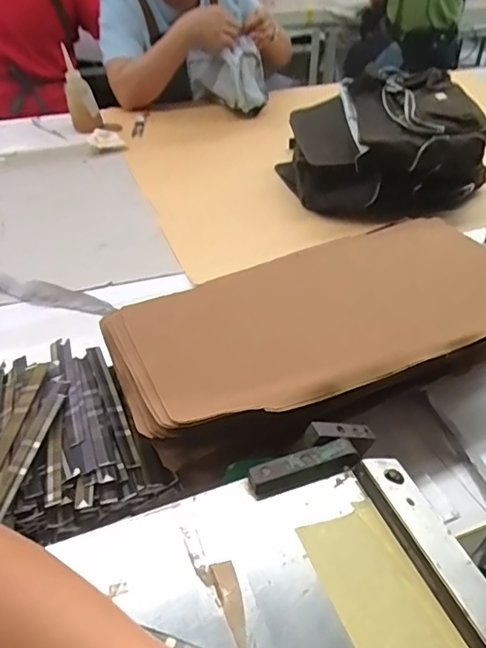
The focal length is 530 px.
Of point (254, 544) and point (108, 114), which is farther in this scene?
point (108, 114)

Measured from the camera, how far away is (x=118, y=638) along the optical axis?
0.823 feet

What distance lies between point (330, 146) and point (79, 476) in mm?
678

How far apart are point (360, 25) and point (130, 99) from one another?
1489mm

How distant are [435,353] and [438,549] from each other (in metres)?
0.207

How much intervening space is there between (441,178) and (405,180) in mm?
68

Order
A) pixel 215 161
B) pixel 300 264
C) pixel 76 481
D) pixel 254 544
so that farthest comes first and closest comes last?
pixel 215 161 → pixel 300 264 → pixel 76 481 → pixel 254 544

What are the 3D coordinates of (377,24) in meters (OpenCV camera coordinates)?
(0.547, -1.219, 2.187)

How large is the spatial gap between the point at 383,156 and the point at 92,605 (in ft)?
2.535

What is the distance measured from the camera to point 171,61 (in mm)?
1260

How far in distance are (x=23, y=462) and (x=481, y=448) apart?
17.62 inches

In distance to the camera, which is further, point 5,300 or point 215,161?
point 215,161

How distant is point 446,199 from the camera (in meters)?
0.940

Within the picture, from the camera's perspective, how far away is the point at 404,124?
92.3 cm

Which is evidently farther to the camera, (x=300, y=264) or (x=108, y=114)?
(x=108, y=114)

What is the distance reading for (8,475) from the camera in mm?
449

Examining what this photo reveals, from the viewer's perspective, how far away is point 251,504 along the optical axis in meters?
0.372

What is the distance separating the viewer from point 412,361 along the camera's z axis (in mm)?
487

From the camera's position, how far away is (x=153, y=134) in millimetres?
1173

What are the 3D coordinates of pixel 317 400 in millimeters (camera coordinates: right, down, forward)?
(64, 66, 453)

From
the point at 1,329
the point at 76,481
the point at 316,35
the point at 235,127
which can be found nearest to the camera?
the point at 76,481

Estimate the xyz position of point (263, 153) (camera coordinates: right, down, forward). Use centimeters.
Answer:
(4.2, -35.2, 110.6)

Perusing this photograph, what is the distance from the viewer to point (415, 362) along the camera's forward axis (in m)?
0.490
